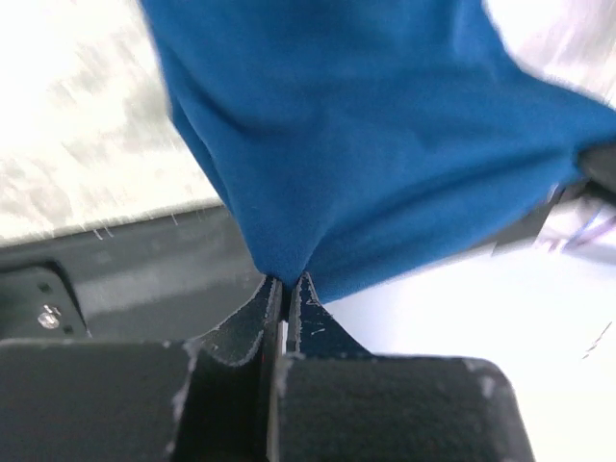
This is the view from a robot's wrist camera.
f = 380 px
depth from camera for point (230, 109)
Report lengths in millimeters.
Depth: 196 mm.
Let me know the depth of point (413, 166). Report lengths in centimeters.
That's 21.5 cm.
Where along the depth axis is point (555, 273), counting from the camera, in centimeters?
Looks like 51.3 cm.
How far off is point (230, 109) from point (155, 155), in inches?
roughly 2.4 in
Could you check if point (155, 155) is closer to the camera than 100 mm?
No
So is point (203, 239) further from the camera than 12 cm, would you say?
Yes
